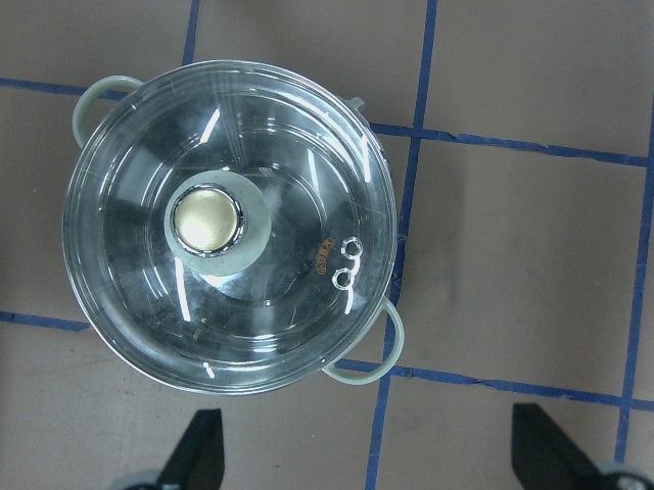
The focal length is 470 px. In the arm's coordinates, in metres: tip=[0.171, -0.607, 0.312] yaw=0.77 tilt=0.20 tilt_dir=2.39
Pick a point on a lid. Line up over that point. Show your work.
Lid: at (230, 209)
Spot straight below the gripper: (351, 352)
Gap right in the image ≈ -0.072 m
Gap up in the image ≈ 0.092 m
Image right, in the arm's axes = (cos(yaw), sin(yaw)) = (cos(0.77), sin(0.77)) = (0.718, 0.696)
Image up, in the arm's axes = (-sin(yaw), cos(yaw)) = (-0.696, 0.718)
Move = gap right × image right + gap up × image up = -0.072 × (0.718, 0.696) + 0.092 × (-0.696, 0.718) = (-0.116, 0.016) m
Goal = tip + move = (0.171, -0.607) + (-0.116, 0.016) = (0.055, -0.591) m
Length of the move = √((-0.116)² + 0.016²) = 0.117 m
Lined up already (within 0.02 m)? 0.117 ≥ 0.02, so no
